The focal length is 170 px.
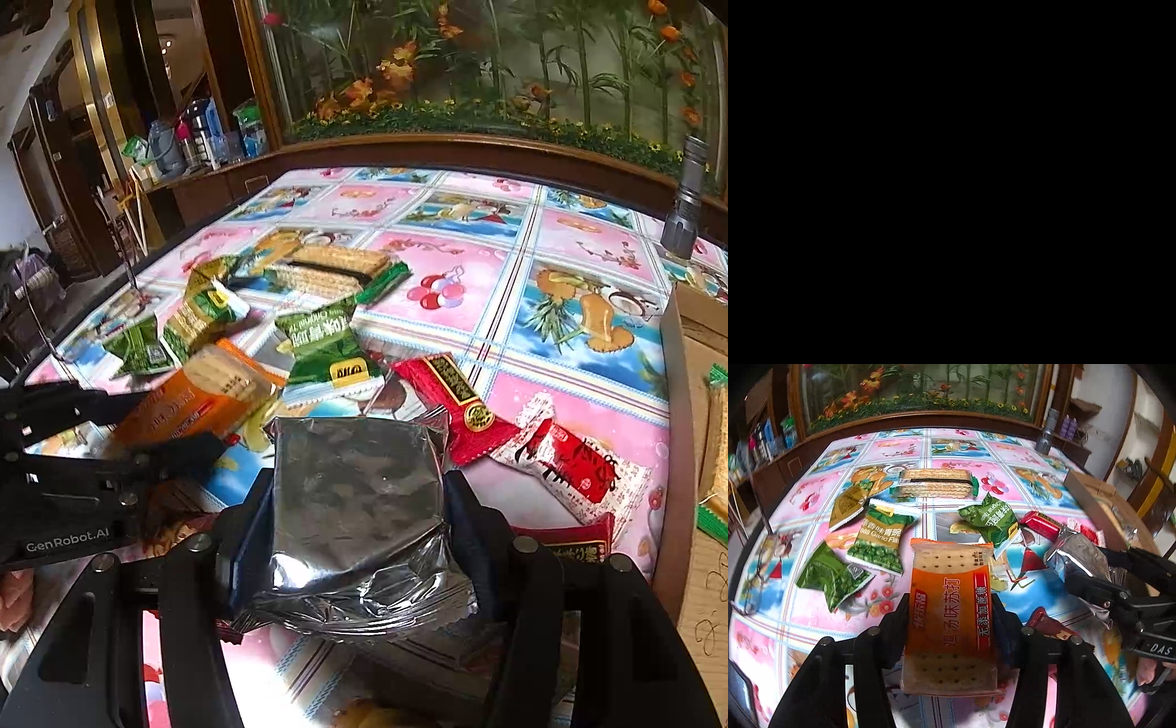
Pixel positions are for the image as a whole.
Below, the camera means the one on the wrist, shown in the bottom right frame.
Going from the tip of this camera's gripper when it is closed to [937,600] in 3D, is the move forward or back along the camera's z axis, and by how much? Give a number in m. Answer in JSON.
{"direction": "back", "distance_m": 0.024}

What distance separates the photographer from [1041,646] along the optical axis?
0.063 metres

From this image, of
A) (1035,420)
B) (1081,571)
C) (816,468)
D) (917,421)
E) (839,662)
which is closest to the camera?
(839,662)

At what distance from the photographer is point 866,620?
11.5 cm

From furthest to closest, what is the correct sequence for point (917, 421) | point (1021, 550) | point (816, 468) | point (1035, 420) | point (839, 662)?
point (1035, 420) → point (917, 421) → point (816, 468) → point (1021, 550) → point (839, 662)

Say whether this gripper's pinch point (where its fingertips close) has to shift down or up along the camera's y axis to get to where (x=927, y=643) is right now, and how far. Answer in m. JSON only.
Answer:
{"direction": "down", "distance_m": 0.019}

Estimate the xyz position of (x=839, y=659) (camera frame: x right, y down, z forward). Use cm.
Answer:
(-5.5, 5.2, 5.9)

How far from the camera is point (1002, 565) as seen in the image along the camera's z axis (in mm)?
153

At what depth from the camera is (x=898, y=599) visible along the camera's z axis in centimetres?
12.8

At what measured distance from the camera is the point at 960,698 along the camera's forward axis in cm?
8.5

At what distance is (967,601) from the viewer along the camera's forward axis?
0.107 m

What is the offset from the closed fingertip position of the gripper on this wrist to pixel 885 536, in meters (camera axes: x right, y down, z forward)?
(-0.054, -0.047, 0.004)

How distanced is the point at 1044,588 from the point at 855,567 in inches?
6.62

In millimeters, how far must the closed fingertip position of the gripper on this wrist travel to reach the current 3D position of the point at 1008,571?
58

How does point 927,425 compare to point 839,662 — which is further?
point 927,425

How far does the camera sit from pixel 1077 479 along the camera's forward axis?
9.01 inches

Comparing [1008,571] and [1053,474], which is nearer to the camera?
[1008,571]

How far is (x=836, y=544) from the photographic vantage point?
0.509 ft

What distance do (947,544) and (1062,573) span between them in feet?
0.305

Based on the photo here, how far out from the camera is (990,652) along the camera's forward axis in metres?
0.088

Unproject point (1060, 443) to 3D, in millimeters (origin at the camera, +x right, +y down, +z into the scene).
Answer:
(901, -889, 983)

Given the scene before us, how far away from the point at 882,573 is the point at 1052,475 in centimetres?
37.1

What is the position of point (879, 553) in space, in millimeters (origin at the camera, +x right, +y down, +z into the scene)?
(-57, 1, 130)

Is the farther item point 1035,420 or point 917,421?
point 1035,420

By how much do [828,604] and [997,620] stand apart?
4.65 inches

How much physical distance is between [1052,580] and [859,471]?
0.325m

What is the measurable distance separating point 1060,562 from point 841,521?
8.12 inches
